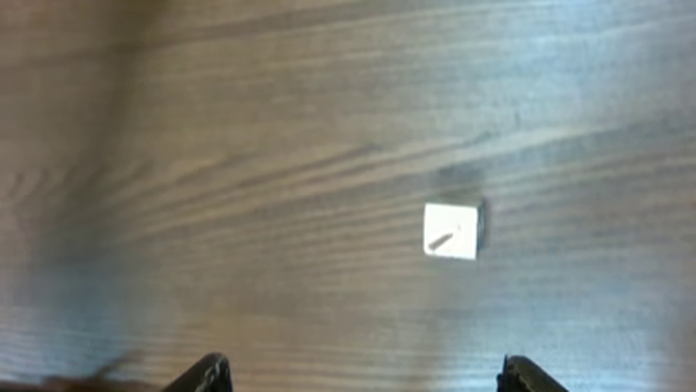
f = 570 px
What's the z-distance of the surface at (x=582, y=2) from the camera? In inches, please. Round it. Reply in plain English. The surface at (x=582, y=2) appears at a camera distance of 12 in.
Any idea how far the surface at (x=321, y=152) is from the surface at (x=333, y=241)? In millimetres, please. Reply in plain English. The actual distance between the surface at (x=321, y=152) and the surface at (x=333, y=241) is close to 61 mm.
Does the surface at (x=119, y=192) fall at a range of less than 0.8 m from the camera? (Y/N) Y
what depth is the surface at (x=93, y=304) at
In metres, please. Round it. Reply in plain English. The depth of the surface at (x=93, y=304) is 0.48 m.
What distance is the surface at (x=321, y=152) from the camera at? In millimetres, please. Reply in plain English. The camera sees the surface at (x=321, y=152) at a depth of 382 mm.
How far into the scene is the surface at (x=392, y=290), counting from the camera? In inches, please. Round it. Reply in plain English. The surface at (x=392, y=290) sits 15 in from the camera.
